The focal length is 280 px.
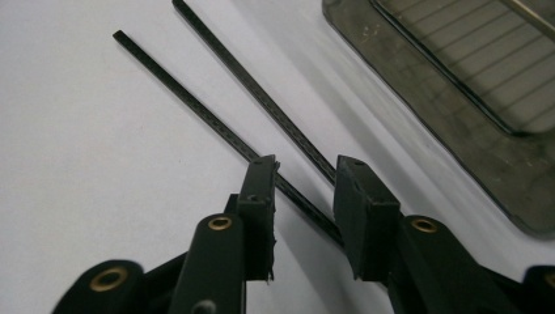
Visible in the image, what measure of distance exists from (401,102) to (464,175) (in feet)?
0.139

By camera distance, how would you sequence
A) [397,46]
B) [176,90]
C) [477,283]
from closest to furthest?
[477,283]
[397,46]
[176,90]

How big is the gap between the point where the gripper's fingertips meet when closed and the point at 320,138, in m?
0.028

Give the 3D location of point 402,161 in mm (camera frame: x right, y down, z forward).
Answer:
(55, 1, 123)

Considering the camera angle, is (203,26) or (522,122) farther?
(203,26)

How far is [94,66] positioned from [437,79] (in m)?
0.176

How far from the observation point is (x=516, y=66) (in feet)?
0.442

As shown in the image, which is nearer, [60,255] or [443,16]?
[60,255]

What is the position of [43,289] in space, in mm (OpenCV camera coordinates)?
(-96, 54, 116)

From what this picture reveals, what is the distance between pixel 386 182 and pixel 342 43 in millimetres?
79

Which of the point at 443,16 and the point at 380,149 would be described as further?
the point at 443,16

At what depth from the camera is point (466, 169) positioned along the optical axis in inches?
4.65

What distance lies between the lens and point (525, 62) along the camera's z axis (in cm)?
13.5

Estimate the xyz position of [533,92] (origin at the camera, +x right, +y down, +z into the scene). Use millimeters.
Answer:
(117, -30, 128)

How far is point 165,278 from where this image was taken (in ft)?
0.207

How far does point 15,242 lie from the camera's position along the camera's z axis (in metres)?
0.125

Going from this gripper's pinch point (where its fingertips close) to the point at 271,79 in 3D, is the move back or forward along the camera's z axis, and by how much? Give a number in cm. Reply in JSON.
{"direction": "forward", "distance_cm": 3.4}

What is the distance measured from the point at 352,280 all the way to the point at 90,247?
0.359ft

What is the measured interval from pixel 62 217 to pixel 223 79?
10.0 cm

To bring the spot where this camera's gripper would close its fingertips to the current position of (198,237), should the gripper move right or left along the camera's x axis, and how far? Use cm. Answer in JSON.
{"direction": "left", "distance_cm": 2.6}

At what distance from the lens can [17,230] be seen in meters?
0.127

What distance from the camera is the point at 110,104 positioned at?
150 mm

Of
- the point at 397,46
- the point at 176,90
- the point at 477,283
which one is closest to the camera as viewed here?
the point at 477,283

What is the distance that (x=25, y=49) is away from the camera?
0.173 m

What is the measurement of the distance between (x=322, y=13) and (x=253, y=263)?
0.143 metres

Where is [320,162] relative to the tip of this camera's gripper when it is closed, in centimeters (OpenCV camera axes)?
(1.0, -0.6, 1.3)

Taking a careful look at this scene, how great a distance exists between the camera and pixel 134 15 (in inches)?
6.92
